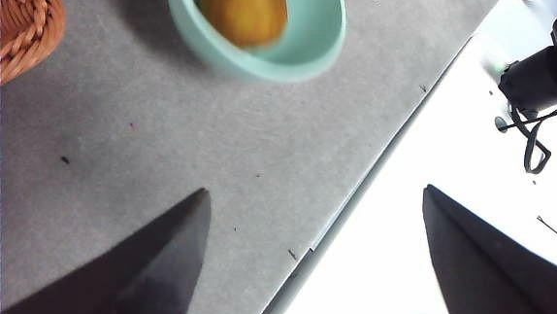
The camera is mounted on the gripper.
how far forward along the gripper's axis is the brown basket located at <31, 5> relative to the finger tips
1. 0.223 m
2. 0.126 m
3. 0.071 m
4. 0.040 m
2
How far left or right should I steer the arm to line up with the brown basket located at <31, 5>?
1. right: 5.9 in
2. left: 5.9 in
2
